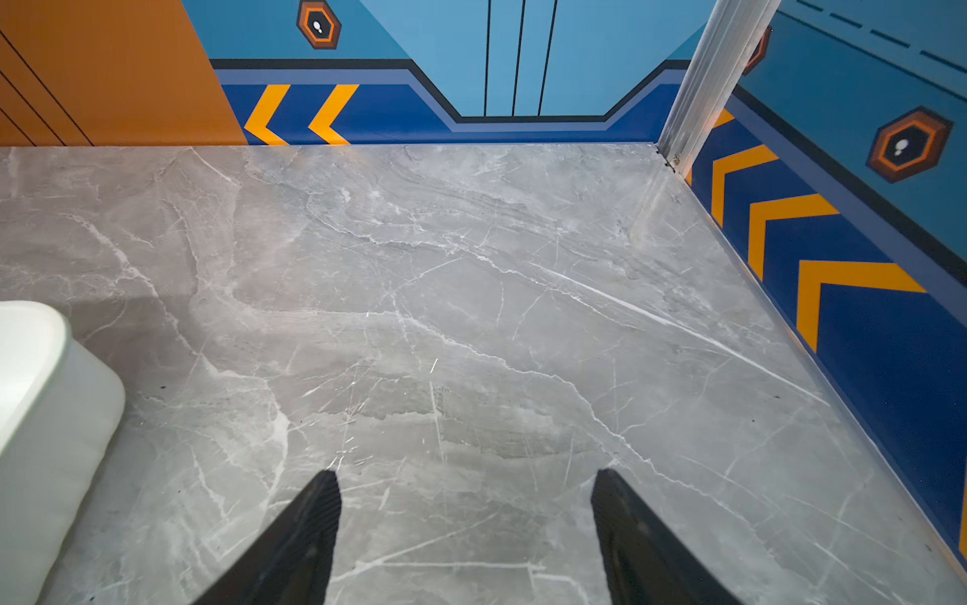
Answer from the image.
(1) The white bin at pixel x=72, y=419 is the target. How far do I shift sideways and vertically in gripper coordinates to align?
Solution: 212 millimeters to the left, 49 millimeters down
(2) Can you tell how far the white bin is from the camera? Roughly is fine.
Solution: approx. 180 millimeters
